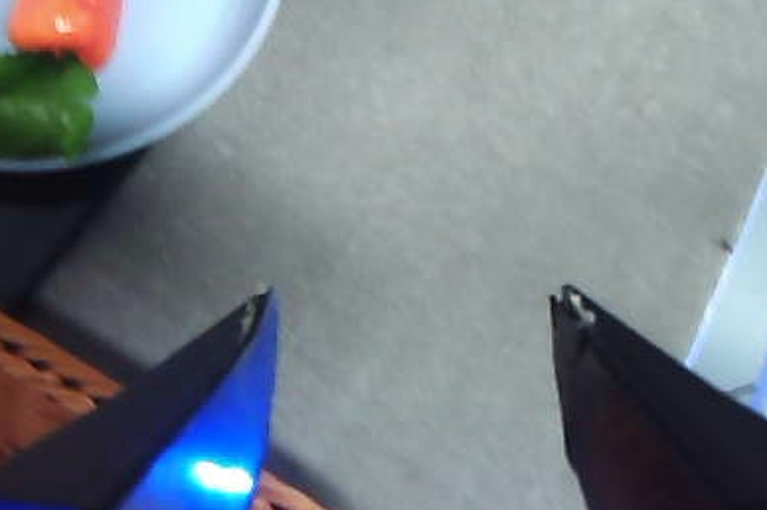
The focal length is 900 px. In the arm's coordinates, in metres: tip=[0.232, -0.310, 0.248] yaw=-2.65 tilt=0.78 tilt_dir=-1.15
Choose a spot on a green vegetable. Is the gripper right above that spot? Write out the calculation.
Green vegetable: at (32, 95)
Spot straight below the gripper: (374, 457)
Offset right in the image: about -0.142 m
Offset up in the image: about 0.136 m
Image right, in the arm's axes = (cos(yaw), sin(yaw)) = (cos(-2.65), sin(-2.65)) = (-0.882, -0.472)
Image up, in the arm's axes = (-sin(yaw), cos(yaw)) = (0.472, -0.882)
Move = offset right * image right + offset up * image up = -0.142 * (-0.882, -0.472) + 0.136 * (0.472, -0.882) = (0.189, -0.053) m
New position = tip + move = (0.232, -0.310) + (0.189, -0.053) = (0.421, -0.363) m
Length of the move = sqrt(0.189^2 + (-0.053)^2) = 0.196 m
Lined up (within 0.02 m)? 0.196 >= 0.02, so no
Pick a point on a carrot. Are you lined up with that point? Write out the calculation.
Carrot: at (68, 8)
Spot straight below the gripper: (374, 457)
Offset right in the image: about -0.125 m
Offset up in the image: about 0.163 m
Image right, in the arm's axes = (cos(yaw), sin(yaw)) = (cos(-2.65), sin(-2.65)) = (-0.882, -0.472)
Image up, in the arm's axes = (-sin(yaw), cos(yaw)) = (0.472, -0.882)
Move = offset right * image right + offset up * image up = -0.125 * (-0.882, -0.472) + 0.163 * (0.472, -0.882) = (0.187, -0.085) m
New position = tip + move = (0.232, -0.310) + (0.187, -0.085) = (0.419, -0.395) m
Length of the move = sqrt(0.187^2 + (-0.085)^2) = 0.205 m
Lined up (within 0.02 m)? 0.205 >= 0.02, so no
